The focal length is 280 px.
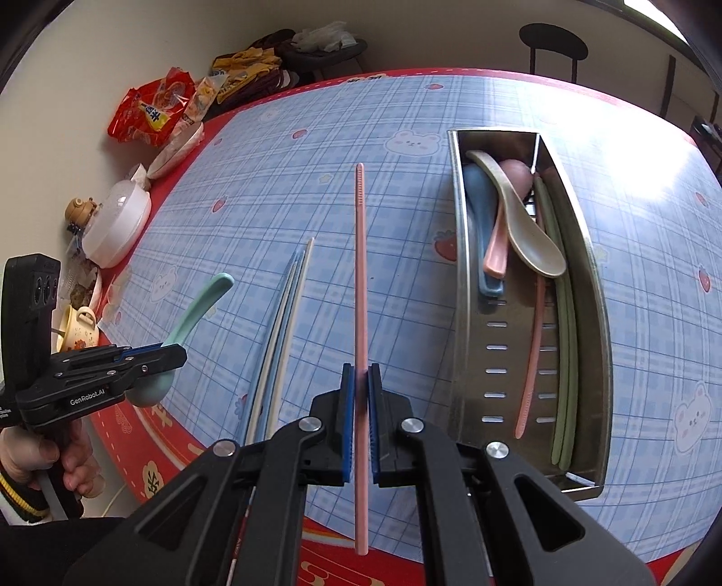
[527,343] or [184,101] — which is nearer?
[527,343]

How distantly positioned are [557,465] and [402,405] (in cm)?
13.4

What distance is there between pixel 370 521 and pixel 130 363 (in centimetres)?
19.6

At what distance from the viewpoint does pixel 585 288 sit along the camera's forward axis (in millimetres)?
133

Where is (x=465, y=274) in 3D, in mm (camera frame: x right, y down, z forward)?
(62, -15, 153)

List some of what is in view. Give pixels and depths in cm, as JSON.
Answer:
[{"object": "blue plaid cloth", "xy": [279, 148], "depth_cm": 36.3}, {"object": "single slim pink plastic chopstick", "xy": [359, 270], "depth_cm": 14.2}, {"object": "long stainless-steel utensil tray", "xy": [465, 288], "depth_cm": 15.0}]

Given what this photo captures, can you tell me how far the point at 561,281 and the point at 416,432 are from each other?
0.542ft

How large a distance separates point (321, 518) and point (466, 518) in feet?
0.543

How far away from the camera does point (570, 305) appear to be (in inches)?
6.02

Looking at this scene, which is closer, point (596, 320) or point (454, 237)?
point (596, 320)

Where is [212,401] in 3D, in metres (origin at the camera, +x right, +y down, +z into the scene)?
(-0.135, 0.094, 0.219)

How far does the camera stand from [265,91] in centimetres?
64.9

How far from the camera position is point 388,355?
0.190 m

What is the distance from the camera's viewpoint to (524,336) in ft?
0.535

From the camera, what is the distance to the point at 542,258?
0.517 ft

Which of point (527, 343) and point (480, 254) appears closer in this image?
point (527, 343)

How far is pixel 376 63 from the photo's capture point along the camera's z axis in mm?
870

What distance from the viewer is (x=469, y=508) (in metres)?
0.042
